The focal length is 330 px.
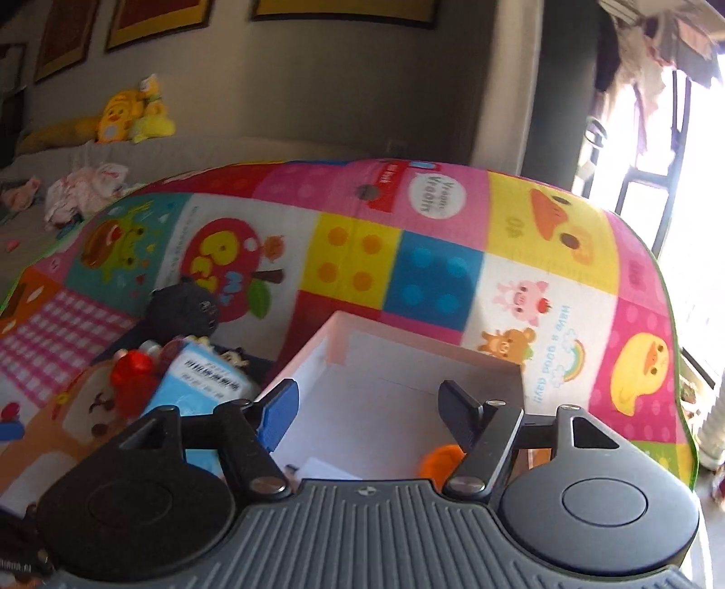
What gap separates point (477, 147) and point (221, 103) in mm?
1049

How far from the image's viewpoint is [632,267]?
0.36 meters

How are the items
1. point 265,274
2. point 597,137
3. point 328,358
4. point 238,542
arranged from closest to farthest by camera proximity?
point 238,542 → point 328,358 → point 265,274 → point 597,137

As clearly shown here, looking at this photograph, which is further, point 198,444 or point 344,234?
point 344,234

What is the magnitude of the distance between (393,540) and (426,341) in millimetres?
287

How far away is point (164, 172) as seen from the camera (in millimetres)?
962

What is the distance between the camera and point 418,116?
3.386ft

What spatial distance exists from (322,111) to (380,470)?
45.98 inches

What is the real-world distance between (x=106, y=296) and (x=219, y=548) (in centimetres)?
48.8

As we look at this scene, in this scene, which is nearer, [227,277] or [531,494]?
[531,494]

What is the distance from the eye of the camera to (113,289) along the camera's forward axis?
38.0 centimetres

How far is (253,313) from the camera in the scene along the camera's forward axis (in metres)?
0.39

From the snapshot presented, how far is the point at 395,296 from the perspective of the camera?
14.97 inches

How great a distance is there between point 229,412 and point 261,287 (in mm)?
318

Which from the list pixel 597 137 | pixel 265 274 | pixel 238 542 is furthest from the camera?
pixel 597 137

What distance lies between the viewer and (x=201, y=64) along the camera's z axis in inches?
38.91

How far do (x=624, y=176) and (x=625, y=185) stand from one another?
0.08 metres

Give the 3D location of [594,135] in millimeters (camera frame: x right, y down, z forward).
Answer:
(925, -694, 1012)

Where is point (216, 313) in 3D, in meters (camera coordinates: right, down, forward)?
(-0.165, 0.008, 0.345)

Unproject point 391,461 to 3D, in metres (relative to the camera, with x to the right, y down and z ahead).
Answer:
(0.021, 0.131, 0.264)

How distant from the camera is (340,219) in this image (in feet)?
1.28

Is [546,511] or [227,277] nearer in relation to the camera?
[546,511]

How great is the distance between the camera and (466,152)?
57.8cm
